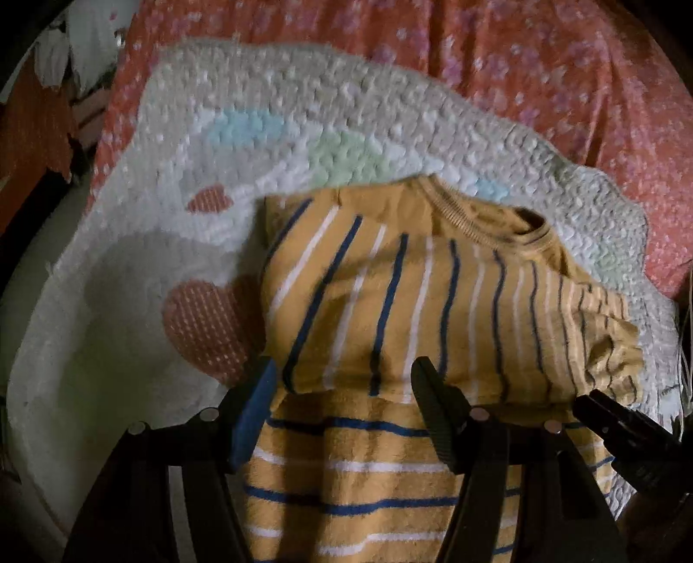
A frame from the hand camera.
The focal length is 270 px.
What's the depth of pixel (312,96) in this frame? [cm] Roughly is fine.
24 cm.
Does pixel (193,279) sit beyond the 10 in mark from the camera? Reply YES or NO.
NO.
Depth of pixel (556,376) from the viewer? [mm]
147 mm.
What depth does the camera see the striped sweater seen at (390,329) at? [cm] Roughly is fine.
15 cm.
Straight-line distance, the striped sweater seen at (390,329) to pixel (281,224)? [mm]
108 mm.
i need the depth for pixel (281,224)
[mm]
187 mm.
